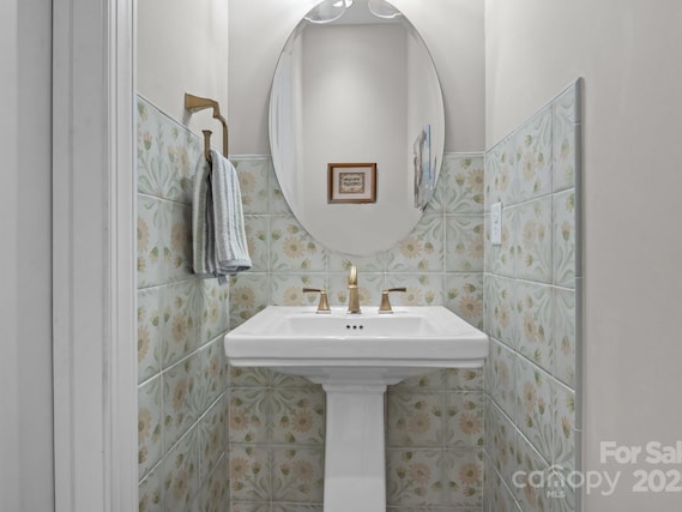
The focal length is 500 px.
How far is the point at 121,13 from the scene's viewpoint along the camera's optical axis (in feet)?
3.29

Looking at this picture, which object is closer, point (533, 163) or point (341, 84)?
point (533, 163)

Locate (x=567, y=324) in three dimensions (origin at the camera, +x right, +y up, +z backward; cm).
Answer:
(46, -14, -102)

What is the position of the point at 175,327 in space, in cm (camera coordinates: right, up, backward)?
(-42, -18, -128)

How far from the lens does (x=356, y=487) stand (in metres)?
1.39

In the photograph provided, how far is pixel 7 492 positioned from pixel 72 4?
2.97ft

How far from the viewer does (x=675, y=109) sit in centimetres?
68

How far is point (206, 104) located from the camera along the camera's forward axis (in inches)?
54.8

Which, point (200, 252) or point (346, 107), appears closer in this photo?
point (200, 252)

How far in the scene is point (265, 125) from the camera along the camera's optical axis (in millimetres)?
1762

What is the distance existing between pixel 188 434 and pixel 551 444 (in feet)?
3.00

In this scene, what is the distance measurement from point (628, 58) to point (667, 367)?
1.58ft

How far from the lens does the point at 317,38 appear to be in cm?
174

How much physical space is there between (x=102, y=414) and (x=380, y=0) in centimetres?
153

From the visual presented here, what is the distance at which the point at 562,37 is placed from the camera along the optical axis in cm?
107

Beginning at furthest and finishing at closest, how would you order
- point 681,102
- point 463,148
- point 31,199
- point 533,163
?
point 463,148 > point 533,163 > point 31,199 > point 681,102

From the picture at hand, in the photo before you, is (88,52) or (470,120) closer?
(88,52)

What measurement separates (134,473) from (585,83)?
1189mm

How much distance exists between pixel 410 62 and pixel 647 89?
1090 mm

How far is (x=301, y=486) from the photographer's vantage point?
5.71 feet

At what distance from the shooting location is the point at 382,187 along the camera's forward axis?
173cm

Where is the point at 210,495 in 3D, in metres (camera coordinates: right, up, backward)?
(-0.40, -0.73, -1.53)

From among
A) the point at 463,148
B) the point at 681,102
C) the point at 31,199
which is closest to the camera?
the point at 681,102
